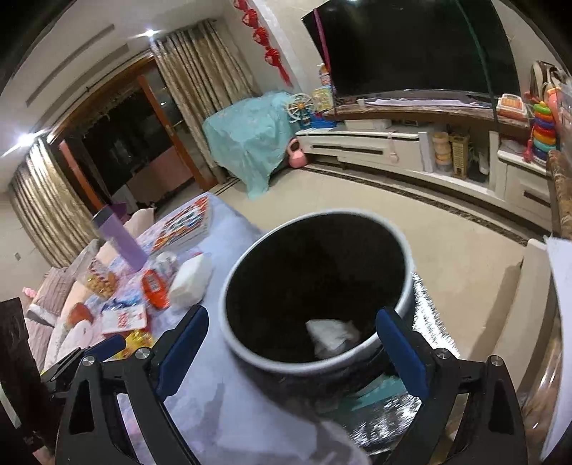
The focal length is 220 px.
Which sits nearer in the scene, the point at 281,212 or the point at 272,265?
the point at 272,265

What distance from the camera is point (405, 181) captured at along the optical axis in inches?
43.81

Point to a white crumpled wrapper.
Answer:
[331, 338]

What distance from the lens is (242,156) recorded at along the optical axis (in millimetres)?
1717

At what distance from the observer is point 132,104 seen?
218.2 cm

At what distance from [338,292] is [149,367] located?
301 mm

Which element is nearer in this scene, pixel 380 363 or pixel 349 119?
pixel 380 363

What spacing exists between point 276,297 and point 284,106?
1.847 m

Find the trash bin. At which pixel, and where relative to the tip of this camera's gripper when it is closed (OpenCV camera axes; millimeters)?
(408, 286), offset (92, -5, 26)

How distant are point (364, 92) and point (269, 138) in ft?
2.995

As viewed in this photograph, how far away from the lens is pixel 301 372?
137mm

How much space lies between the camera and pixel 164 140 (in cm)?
284.5

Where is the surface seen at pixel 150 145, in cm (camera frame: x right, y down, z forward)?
(-227.6, -163.6, 276.9)

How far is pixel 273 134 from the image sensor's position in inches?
67.37

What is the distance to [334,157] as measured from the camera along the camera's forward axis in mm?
1609

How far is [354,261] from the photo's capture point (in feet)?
0.965

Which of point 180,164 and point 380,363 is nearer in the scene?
point 380,363

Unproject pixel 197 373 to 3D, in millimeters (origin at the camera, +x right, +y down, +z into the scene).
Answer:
(-102, 140, 196)

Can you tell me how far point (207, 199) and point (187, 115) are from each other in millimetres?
2244
